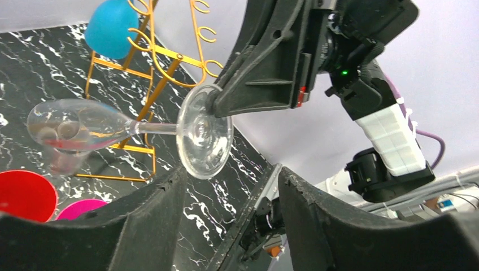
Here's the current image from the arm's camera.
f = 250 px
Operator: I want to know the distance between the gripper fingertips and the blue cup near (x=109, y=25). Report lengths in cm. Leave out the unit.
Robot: 42.1
